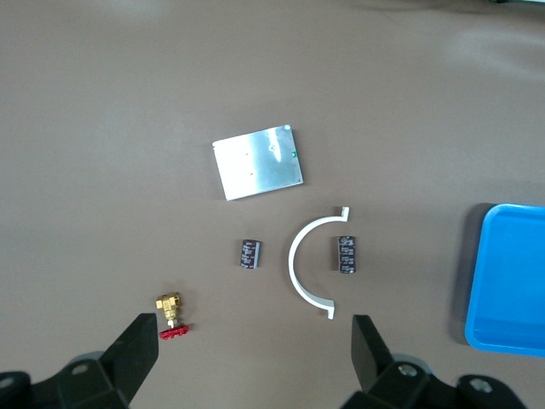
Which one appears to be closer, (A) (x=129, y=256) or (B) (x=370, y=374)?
(B) (x=370, y=374)

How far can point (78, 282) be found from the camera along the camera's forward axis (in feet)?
1.962

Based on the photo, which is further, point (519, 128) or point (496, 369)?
point (496, 369)

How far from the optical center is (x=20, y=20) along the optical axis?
0.559 meters

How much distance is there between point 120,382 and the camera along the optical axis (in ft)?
0.384

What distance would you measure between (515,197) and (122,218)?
0.705 m

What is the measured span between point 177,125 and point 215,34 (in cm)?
16.8

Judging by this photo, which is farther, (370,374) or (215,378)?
(215,378)

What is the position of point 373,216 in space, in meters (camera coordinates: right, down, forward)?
(0.175, 0.014, 0.588)

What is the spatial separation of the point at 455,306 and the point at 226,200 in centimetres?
46.1

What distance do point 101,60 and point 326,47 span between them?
0.388m

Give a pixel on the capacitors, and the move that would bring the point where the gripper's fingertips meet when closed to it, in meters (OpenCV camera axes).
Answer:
(249,252), offset (-0.034, 0.014, 0.402)

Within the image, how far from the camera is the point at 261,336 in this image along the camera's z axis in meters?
0.608

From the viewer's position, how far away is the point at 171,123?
1.884ft

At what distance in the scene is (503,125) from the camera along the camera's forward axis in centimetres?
57.4

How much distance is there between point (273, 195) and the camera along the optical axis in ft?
1.923

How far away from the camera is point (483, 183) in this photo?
58.3 cm

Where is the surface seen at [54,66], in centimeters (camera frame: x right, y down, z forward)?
(-38.0, -24.5, 56.5)
